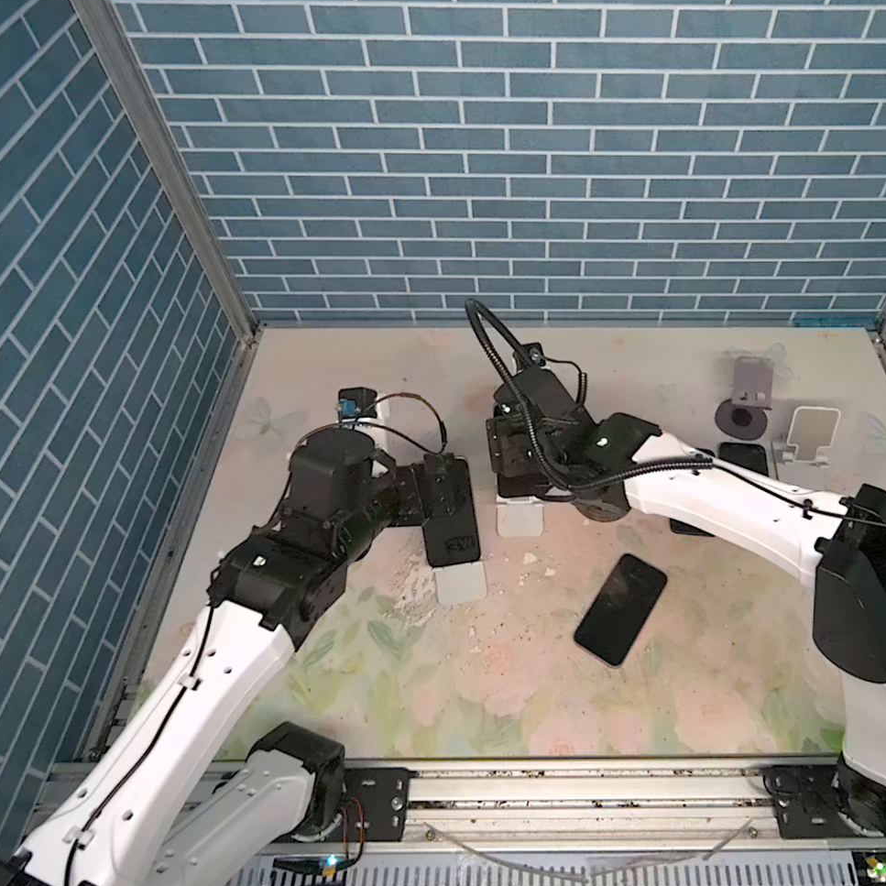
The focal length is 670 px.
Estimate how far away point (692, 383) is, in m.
1.167
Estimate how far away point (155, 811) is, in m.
0.422
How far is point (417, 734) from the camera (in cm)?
80.3
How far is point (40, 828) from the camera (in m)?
0.401
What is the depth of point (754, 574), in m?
0.939
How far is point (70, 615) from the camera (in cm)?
80.8
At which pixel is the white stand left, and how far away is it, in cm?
(464, 584), 91.8 cm
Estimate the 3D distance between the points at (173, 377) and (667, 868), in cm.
94.2
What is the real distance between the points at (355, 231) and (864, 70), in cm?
80.2
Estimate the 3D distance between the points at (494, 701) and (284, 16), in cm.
90.4
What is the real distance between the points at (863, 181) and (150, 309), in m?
1.099
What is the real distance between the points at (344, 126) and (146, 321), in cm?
40.0
